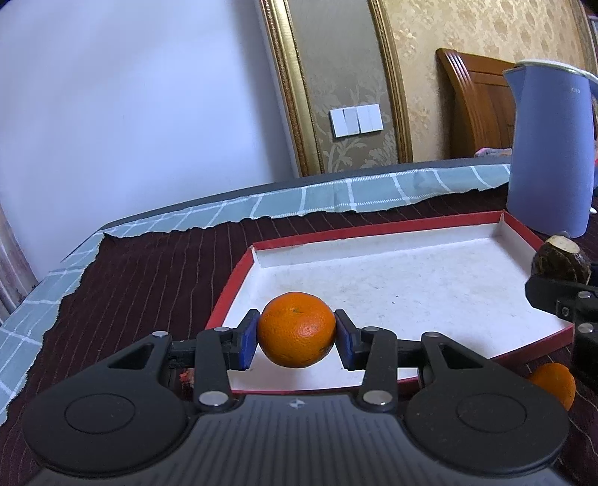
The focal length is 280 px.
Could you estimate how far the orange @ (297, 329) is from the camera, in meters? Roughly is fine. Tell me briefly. The orange @ (297, 329) lies at roughly 0.13 meters from the camera.
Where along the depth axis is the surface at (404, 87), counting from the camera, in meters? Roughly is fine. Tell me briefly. The range from the camera to the surface at (404, 87) is 0.83 meters.
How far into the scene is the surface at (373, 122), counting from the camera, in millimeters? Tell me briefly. Along the camera's viewing axis, the surface at (373, 122) is 813 millimeters out.
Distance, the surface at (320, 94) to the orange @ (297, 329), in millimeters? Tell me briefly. Straight-line distance, the surface at (320, 94) to the orange @ (297, 329): 808 millimeters.
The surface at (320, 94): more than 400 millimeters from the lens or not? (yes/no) yes
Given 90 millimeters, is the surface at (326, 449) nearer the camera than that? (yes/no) yes
